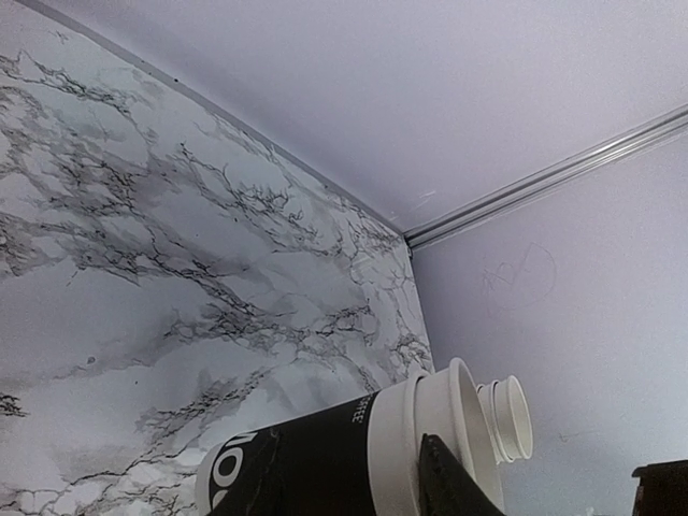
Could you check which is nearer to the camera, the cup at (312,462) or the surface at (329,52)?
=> cup at (312,462)
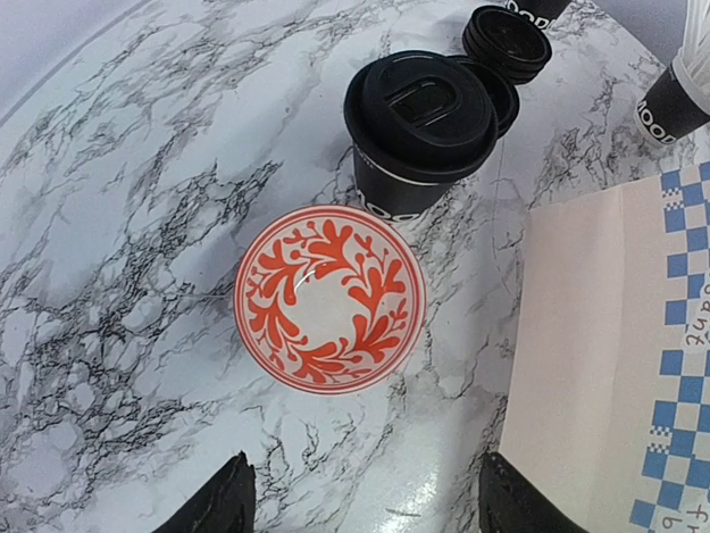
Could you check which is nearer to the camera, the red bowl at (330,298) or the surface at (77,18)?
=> red bowl at (330,298)
